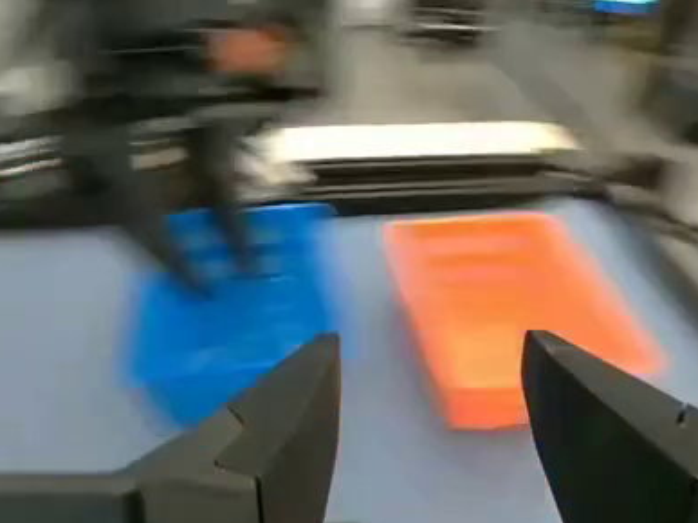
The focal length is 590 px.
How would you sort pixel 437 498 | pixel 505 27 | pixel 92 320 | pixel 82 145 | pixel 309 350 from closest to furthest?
1. pixel 309 350
2. pixel 82 145
3. pixel 437 498
4. pixel 92 320
5. pixel 505 27

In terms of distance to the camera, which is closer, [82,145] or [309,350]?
[309,350]

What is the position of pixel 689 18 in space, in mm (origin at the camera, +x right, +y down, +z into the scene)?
(1571, -1118, 2593)

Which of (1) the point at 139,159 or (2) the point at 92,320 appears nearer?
(1) the point at 139,159

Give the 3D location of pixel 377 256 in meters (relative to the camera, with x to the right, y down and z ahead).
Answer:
(0.024, -0.004, 0.481)

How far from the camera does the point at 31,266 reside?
45.9 cm

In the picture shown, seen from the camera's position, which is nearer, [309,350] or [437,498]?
[309,350]

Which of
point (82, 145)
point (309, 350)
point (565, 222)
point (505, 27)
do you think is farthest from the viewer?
point (505, 27)

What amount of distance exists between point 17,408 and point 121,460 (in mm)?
80

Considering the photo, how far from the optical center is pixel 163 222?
25.4 centimetres

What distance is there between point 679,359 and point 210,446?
42.3cm

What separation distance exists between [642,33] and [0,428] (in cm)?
324.8

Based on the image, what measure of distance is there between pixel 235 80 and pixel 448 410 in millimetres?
216

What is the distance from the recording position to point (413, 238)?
41.5 centimetres

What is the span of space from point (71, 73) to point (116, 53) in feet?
0.067

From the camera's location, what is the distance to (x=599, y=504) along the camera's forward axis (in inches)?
3.01

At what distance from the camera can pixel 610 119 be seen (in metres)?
2.571

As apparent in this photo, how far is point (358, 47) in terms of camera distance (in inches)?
124.93

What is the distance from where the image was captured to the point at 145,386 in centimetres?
31.1

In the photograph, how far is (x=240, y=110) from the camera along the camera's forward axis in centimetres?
28.5

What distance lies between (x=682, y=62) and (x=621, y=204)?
2.670m

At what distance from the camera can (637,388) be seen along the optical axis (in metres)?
0.078

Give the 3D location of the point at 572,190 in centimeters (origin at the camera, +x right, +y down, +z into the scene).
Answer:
(21.1, -6.7, 54.1)
